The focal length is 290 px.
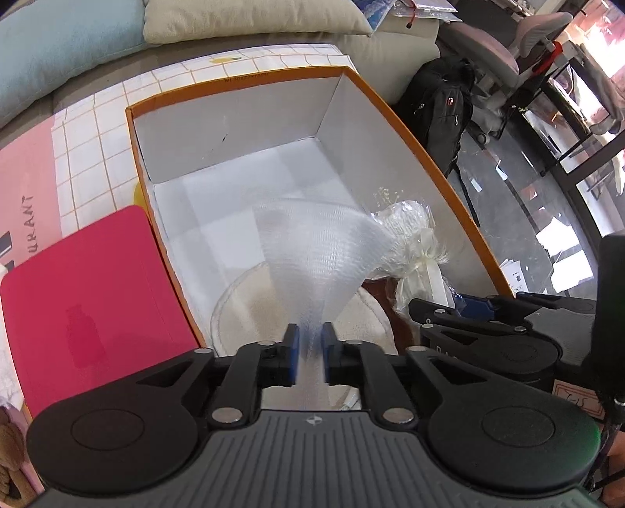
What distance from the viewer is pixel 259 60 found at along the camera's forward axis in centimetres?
37.9

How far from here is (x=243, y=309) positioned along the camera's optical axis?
0.829ft

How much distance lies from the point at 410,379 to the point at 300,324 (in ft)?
0.190

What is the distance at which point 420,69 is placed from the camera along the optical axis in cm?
68.2

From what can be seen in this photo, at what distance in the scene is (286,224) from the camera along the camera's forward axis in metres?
0.140

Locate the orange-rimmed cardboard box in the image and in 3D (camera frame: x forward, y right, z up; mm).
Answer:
(429,164), at (230, 100, 84)

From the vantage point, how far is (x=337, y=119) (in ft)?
0.988

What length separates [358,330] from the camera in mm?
220

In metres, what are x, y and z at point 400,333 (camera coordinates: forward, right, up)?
(0.238, 0.074, -0.063)

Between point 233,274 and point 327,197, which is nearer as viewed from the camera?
point 233,274

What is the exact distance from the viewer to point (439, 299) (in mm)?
200

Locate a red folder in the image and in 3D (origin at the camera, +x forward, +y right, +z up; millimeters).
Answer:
(90, 296), at (119, -118, -19)

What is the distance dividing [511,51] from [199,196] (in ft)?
5.574

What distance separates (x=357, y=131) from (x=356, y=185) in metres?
0.065

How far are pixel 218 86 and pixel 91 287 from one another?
18.3cm

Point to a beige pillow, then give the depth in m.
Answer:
(250, 19), 0.355 m

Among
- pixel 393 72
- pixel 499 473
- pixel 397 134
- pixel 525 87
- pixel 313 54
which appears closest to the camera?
pixel 499 473

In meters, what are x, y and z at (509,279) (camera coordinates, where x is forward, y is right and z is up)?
(0.635, 0.507, -0.049)

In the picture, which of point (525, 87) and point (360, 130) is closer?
point (360, 130)

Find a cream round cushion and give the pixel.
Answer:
(250, 308)

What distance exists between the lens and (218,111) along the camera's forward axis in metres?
0.228

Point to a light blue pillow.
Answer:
[58, 42]
